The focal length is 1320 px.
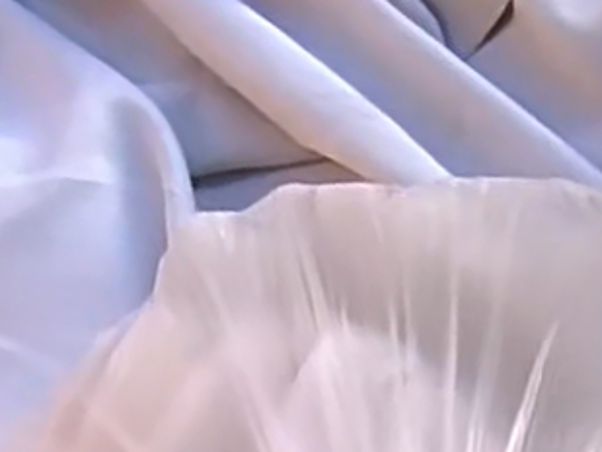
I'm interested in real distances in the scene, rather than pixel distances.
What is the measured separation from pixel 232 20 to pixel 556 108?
0.774ft

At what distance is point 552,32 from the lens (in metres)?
0.915

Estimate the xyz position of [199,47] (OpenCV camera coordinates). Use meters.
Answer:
(-0.071, -0.125, 0.932)

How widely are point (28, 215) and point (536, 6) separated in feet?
1.236

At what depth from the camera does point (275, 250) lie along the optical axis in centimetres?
56.1

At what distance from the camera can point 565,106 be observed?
0.918 meters

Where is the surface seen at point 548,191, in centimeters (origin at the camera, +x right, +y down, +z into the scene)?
(12.0, -1.6, 63.3)

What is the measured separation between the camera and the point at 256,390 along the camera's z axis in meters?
0.475

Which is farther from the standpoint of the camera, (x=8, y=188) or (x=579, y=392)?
(x=8, y=188)

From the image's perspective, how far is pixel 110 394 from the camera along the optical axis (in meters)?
0.510

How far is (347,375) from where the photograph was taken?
473 millimetres

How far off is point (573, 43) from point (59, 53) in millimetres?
365

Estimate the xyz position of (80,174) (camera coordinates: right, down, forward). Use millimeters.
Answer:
(-145, -35, 890)

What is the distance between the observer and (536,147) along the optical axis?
2.870ft

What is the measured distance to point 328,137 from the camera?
0.867 m

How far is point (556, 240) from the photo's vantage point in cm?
57.7

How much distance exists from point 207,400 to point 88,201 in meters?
0.414

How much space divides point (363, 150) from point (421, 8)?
5.41 inches
